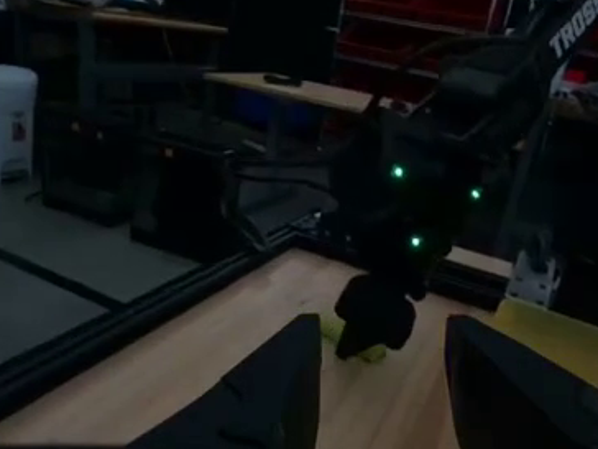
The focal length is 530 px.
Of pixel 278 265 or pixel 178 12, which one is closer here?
pixel 278 265

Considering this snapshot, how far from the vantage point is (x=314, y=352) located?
90mm

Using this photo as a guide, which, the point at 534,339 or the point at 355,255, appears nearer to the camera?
the point at 534,339

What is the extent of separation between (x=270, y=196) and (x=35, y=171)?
55.20 inches

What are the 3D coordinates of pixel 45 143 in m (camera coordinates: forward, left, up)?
(2.957, 1.348, 0.426)

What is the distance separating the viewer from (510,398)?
0.07 metres

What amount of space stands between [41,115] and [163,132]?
84.2 centimetres

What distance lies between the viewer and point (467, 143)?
0.38 meters

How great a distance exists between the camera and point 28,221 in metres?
2.73

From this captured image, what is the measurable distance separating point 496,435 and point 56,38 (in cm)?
386.9

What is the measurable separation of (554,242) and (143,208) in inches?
90.13

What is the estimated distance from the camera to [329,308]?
580 millimetres

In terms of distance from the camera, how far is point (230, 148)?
253.6 centimetres

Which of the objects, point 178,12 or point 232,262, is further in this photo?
point 178,12

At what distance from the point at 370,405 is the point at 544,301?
29.3cm

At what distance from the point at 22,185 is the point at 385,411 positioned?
3242mm

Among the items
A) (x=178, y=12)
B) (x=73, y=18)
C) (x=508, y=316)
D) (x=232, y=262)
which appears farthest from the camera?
(x=178, y=12)

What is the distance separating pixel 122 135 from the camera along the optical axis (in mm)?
2686

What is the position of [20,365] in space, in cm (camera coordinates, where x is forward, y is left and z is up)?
(41.3, 21.1, -10.8)

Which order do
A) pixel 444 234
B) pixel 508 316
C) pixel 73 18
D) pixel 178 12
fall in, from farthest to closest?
pixel 178 12 → pixel 73 18 → pixel 508 316 → pixel 444 234

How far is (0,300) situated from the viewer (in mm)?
2023

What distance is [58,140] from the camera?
2890 millimetres

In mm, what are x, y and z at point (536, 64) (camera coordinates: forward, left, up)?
(401, -183, 122)
